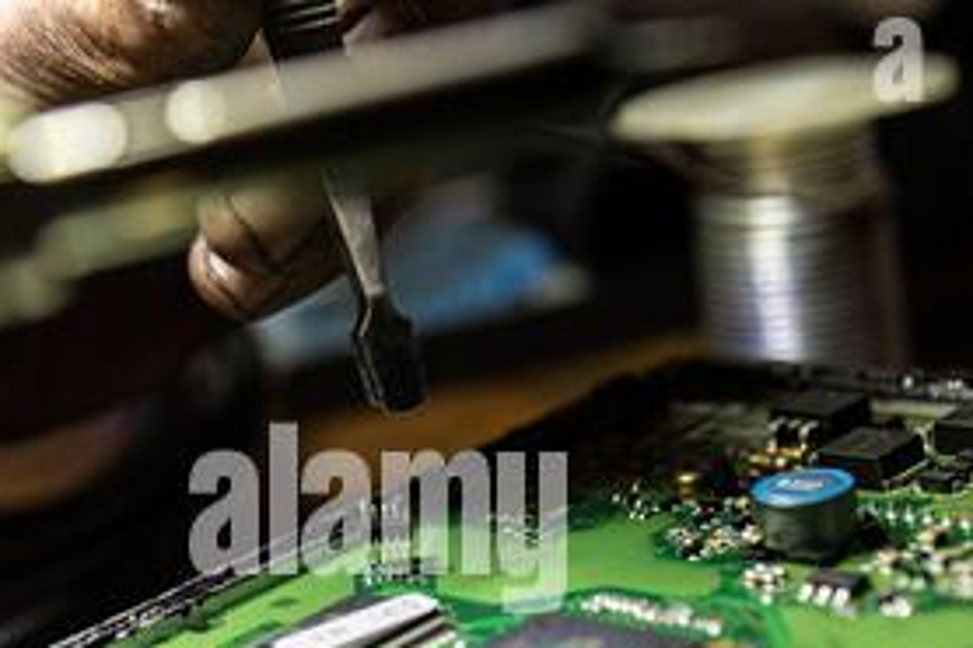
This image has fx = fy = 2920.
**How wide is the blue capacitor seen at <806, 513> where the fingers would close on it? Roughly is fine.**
1 cm

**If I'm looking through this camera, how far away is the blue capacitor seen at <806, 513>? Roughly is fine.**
31 cm

